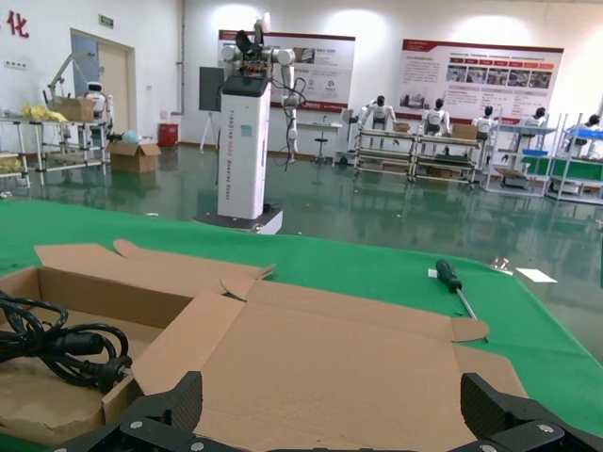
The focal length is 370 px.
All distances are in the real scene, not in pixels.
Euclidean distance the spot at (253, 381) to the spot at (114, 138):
5.56 metres.
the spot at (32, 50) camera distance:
4.56 metres.
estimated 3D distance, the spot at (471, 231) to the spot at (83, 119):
4.65 metres.
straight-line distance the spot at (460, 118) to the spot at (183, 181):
4.48 metres.
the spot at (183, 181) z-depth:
4.73 metres.
